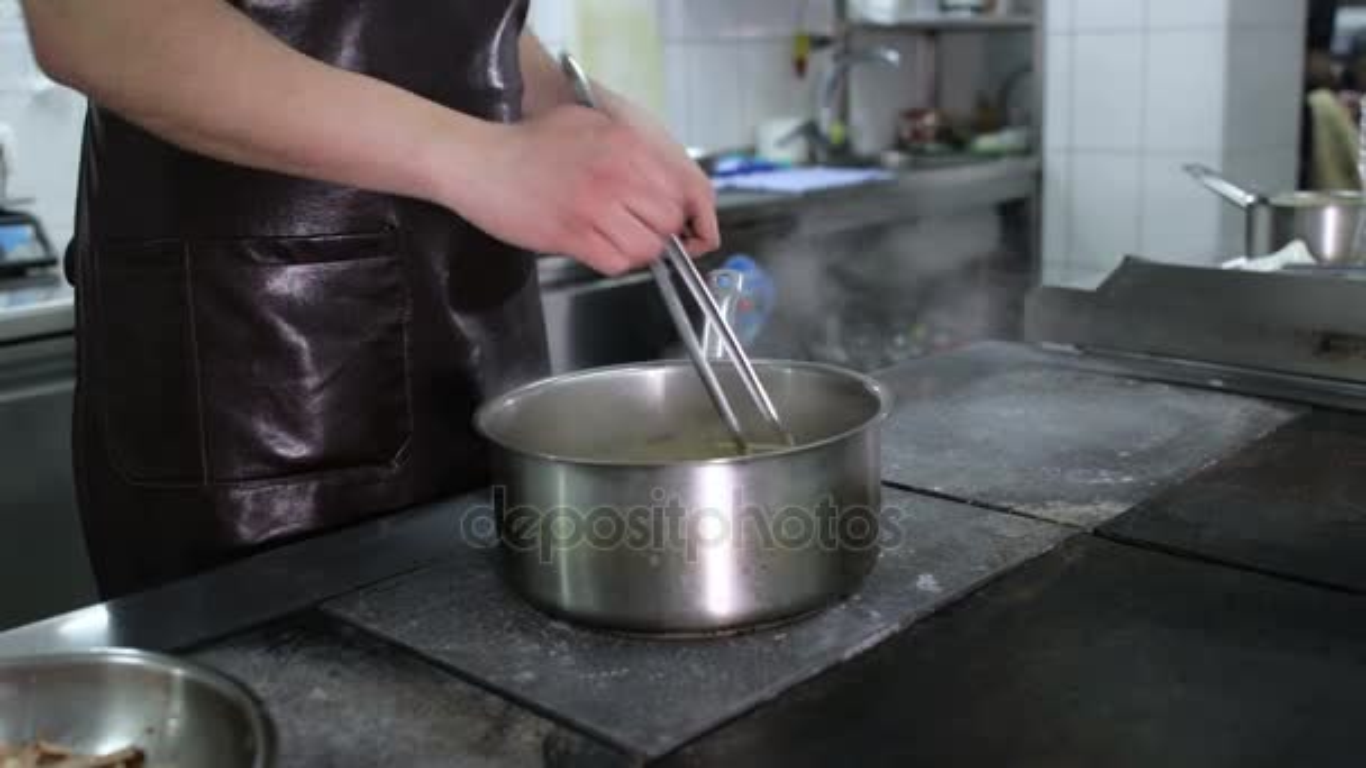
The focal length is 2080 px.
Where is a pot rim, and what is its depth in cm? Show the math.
Position in the image: (654, 364)
Edge pixels: (475, 423), (888, 405)
Apparent span = sqrt((888 - 475)**2 + (423 - 405)**2) = 413 px
True span ~ 25.9 cm
Depth = focal length * true span / apparent span = 2080 * 25.9 / 413 = 130.4 cm
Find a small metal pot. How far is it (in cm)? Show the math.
Position in the image: (684, 501)
Edge pixels: (495, 497), (877, 497)
Apparent span = 877 - 495 = 382 px
True span ~ 22.3 cm
Depth = focal length * true span / apparent span = 2080 * 22.3 / 382 = 121.4 cm
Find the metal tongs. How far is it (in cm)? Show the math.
Position in the image: (704, 302)
Edge pixels: (565, 55), (785, 441)
Apparent span = sqrt((785 - 565)**2 + (441 - 55)**2) = 444 px
True span ~ 28.0 cm
Depth = focal length * true span / apparent span = 2080 * 28.0 / 444 = 131.2 cm
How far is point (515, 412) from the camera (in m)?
1.344
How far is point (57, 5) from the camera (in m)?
1.329
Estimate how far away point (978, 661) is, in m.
1.187
